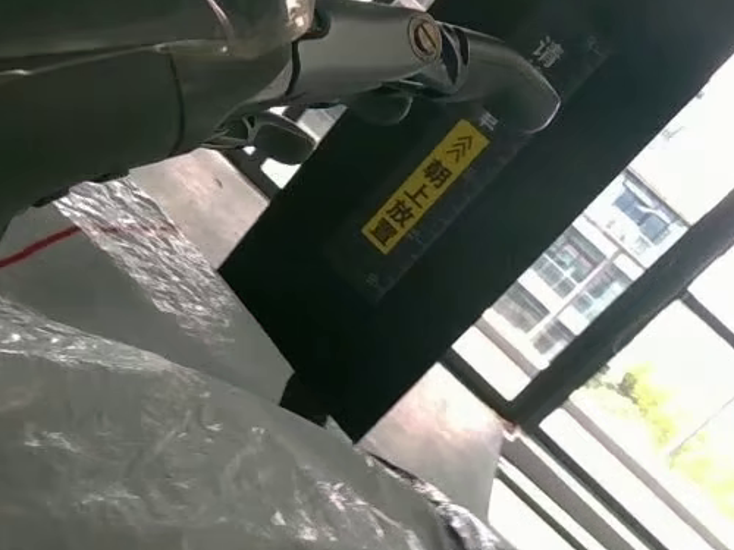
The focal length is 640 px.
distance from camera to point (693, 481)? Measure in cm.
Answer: 261.5 centimetres.
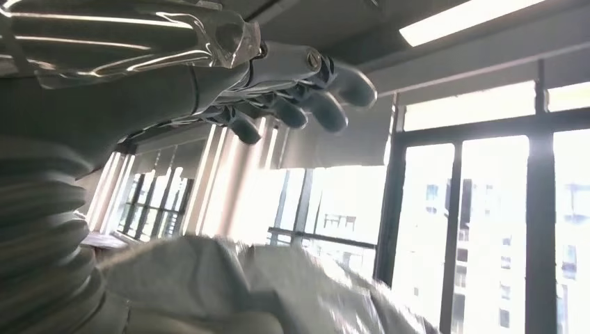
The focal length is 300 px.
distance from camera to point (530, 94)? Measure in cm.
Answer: 222.5 centimetres.
